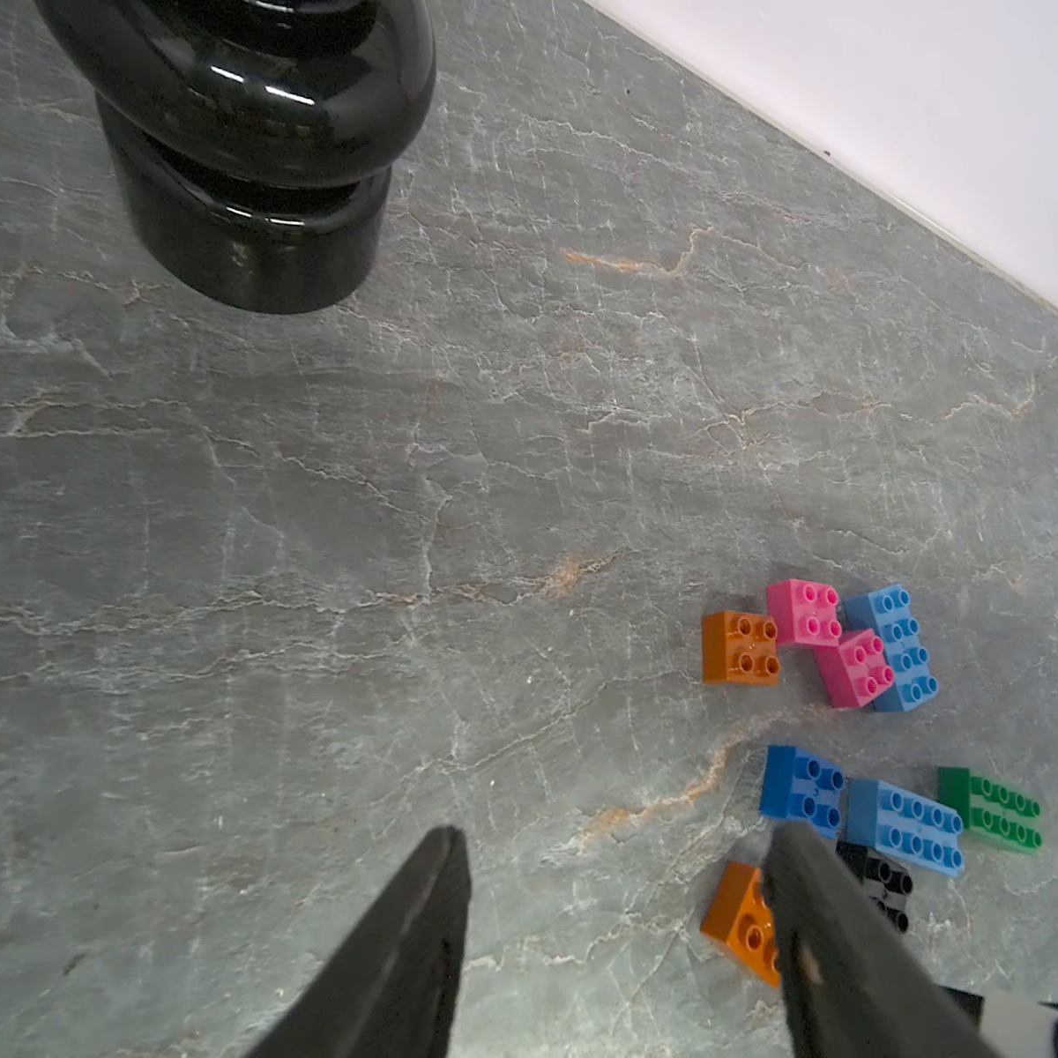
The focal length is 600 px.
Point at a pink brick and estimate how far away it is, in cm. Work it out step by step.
Pixel: (798, 600)
Endpoints: (770, 613), (835, 613)
Span in the image = 835 − 770 = 65 px
Actual span ≈ 3.6 cm
Depth = focal length × actual span ÷ span in the image = 600 × 3.6 ÷ 65 = 33.2 cm
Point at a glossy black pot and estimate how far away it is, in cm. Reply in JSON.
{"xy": [263, 104], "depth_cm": 16.6}
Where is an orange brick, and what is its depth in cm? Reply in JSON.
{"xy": [739, 927], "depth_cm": 25.1}
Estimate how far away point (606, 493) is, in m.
0.299
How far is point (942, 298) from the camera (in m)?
0.522
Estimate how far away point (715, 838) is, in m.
0.278
